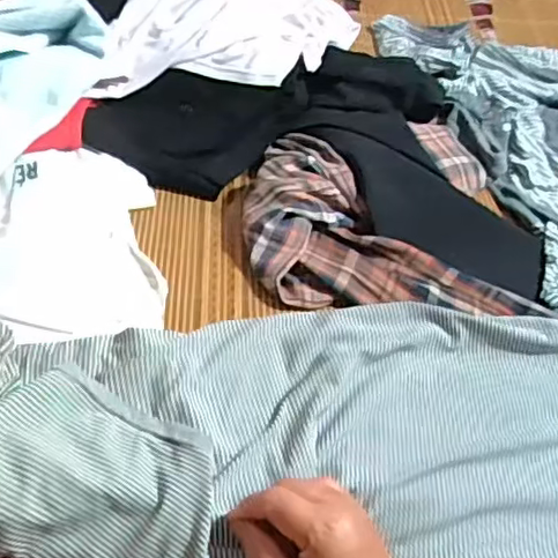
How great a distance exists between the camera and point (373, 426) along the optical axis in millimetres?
573

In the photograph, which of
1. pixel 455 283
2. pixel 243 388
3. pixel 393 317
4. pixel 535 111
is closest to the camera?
pixel 243 388

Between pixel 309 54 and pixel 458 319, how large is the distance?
404 millimetres

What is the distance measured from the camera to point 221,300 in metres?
0.665

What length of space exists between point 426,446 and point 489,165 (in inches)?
16.59

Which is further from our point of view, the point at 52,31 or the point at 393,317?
the point at 52,31

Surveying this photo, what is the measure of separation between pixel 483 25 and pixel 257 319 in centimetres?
78.3

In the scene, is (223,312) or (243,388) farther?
(223,312)

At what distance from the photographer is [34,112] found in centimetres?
73.0

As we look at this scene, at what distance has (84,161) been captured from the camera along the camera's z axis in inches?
29.05

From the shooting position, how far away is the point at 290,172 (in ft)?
2.422

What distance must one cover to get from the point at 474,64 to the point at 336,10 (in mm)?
229

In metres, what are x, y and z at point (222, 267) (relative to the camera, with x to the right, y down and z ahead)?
(-0.058, -0.011, 0.699)

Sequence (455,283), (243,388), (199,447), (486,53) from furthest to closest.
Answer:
1. (486,53)
2. (455,283)
3. (243,388)
4. (199,447)

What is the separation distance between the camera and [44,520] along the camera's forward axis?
1.531 ft

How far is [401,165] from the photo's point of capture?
0.798 meters

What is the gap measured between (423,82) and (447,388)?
0.427m

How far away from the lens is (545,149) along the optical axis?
0.891 meters

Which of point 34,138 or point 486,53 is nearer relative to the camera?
point 34,138

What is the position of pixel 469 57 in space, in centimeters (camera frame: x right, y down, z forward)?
(29.9, -34.7, 108.5)

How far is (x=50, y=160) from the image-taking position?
71.9 centimetres

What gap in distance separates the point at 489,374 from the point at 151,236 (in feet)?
1.197

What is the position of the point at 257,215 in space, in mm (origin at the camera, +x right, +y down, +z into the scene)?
(-22, -65, 704)
